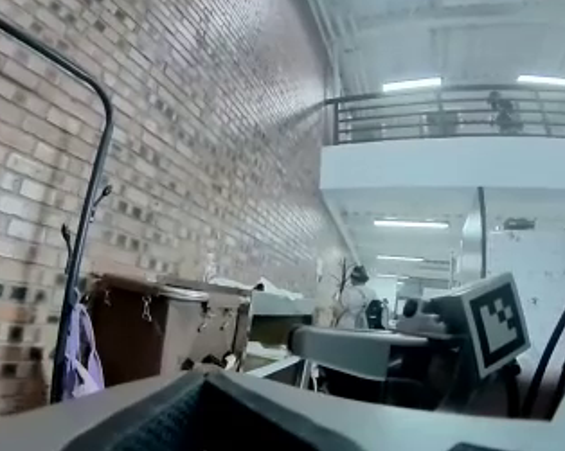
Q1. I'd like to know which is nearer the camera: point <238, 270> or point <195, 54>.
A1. Going with point <195, 54>.

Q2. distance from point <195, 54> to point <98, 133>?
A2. Somewhere around 2.6 ft.

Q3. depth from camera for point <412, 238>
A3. It's 17.1 ft away.

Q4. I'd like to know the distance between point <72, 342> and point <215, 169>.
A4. Straight line: 3.8 ft.

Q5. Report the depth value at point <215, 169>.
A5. 4.8 ft.

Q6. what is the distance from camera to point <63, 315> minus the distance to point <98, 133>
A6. Roughly -1.0 ft.

